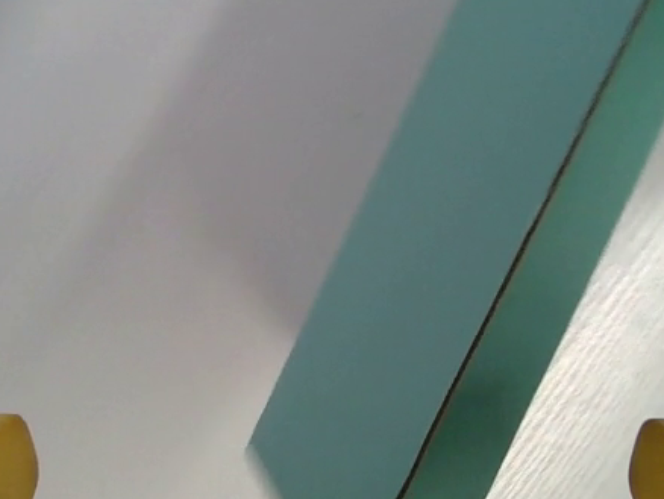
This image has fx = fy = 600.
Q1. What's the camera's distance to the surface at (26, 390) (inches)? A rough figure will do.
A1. ~8in

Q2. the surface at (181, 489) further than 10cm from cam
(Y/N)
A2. Y

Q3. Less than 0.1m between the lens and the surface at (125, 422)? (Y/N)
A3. N

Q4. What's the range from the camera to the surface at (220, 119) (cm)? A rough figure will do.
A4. ~21cm

